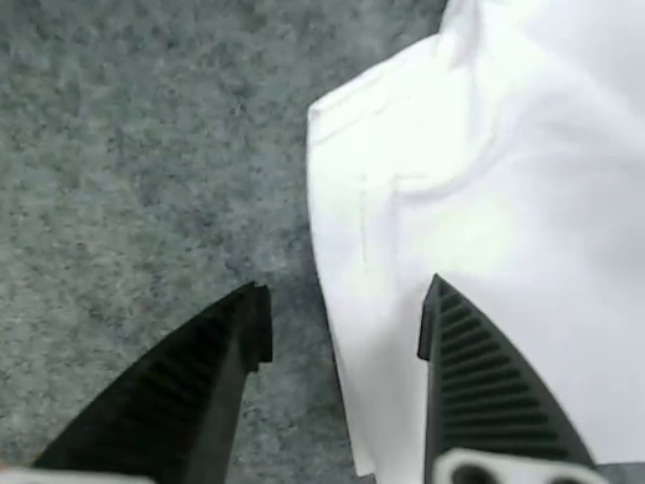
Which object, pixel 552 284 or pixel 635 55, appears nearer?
pixel 635 55

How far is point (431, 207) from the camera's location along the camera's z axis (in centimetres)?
12.4

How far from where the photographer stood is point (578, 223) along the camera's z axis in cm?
12.8

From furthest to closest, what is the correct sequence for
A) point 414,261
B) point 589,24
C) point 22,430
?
point 22,430 > point 414,261 > point 589,24

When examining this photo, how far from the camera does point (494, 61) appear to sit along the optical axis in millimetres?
110

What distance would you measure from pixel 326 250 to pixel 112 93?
57 mm

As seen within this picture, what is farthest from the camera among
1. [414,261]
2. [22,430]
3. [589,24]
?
[22,430]

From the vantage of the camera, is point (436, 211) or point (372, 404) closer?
point (436, 211)

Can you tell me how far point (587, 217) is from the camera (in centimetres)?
12.7

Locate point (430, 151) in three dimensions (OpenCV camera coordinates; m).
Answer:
(0.023, -0.019, 0.119)

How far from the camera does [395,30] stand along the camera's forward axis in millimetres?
110

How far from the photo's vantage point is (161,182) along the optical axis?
0.122 meters

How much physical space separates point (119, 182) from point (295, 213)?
3.9 centimetres

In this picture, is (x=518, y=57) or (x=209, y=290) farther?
(x=209, y=290)

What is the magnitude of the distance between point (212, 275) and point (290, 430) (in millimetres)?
52

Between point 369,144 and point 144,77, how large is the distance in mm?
48

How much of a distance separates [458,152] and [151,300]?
7.9 cm

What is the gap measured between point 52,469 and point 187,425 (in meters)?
0.020

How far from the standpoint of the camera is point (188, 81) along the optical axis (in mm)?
112

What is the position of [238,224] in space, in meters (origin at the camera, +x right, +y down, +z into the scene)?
(-0.019, -0.004, 0.127)

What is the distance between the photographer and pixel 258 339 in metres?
0.124

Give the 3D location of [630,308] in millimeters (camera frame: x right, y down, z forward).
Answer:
(73, 16, 137)

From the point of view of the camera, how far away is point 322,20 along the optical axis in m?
0.108
